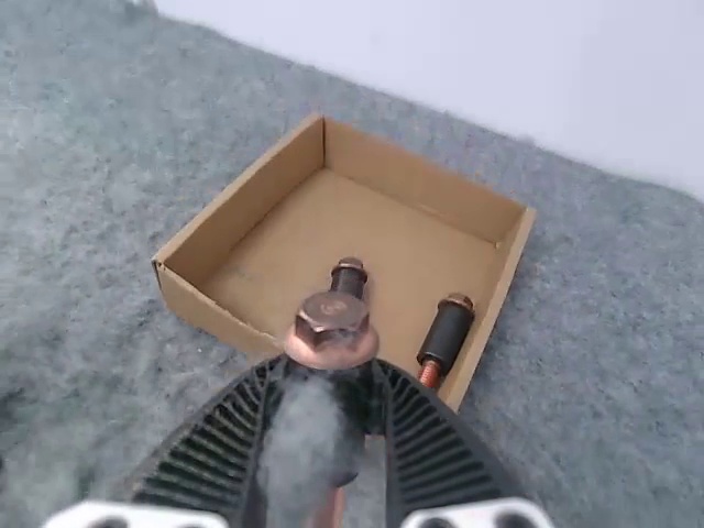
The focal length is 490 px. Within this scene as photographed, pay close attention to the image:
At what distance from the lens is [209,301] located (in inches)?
8.76

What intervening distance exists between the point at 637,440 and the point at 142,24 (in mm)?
470

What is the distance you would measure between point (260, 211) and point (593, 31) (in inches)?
9.71

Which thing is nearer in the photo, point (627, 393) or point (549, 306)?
point (627, 393)

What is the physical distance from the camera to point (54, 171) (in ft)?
1.00

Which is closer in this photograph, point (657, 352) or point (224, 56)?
point (657, 352)

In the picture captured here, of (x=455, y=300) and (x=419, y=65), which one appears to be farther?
(x=419, y=65)

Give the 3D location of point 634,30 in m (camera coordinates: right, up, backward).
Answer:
(0.173, 0.150, -0.317)

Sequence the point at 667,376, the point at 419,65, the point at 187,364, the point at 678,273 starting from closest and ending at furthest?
the point at 187,364 → the point at 667,376 → the point at 678,273 → the point at 419,65

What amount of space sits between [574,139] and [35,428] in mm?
386

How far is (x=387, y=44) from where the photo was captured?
1.261 ft

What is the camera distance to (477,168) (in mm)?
366

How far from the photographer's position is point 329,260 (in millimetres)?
291

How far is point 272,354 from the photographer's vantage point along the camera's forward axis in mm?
228

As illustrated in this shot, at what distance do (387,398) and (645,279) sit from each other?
279 mm

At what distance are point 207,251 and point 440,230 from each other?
0.474ft

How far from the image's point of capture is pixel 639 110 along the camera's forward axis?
0.35m

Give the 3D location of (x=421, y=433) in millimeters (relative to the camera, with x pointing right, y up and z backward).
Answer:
(11, -32, -93)

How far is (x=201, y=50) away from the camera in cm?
41.1

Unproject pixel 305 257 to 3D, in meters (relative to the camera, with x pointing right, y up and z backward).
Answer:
(-0.034, 0.004, -0.290)

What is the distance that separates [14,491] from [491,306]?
0.22 meters

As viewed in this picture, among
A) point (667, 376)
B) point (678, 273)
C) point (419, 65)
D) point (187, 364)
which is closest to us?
point (187, 364)

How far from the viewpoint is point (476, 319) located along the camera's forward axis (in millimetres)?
254
